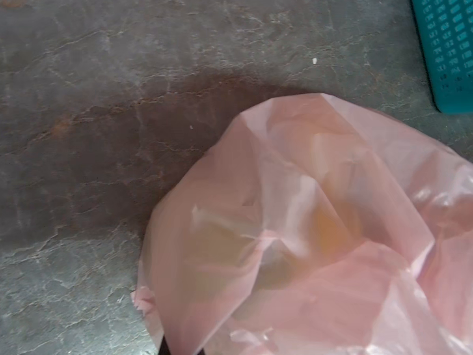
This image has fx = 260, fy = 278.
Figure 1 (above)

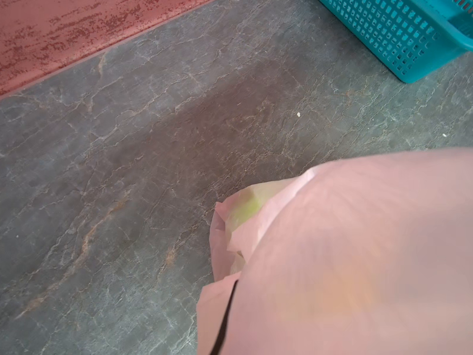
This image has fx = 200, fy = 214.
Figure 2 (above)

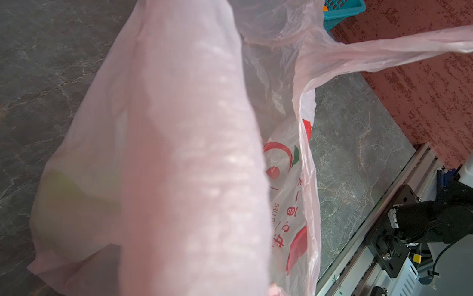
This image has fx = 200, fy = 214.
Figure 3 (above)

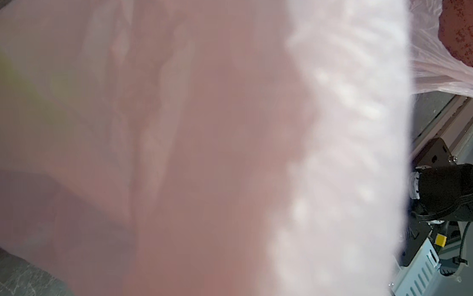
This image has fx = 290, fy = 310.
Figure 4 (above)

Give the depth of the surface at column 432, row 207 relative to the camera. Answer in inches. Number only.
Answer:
14.5
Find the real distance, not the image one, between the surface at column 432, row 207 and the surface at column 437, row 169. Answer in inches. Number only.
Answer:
1.6
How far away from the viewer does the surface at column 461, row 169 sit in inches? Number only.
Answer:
13.4
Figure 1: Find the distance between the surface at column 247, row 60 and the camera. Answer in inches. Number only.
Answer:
11.0
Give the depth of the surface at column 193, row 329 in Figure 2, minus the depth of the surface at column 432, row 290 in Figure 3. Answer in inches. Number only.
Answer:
-4.9
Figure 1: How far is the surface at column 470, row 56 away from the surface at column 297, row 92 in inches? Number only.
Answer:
8.3
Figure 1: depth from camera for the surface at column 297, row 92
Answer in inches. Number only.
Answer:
12.0
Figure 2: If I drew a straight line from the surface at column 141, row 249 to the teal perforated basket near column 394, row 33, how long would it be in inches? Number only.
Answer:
18.4
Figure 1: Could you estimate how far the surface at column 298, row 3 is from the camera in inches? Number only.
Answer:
12.9
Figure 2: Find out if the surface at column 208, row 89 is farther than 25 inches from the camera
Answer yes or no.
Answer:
no
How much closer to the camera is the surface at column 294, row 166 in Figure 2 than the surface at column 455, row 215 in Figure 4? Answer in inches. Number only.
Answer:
2.0
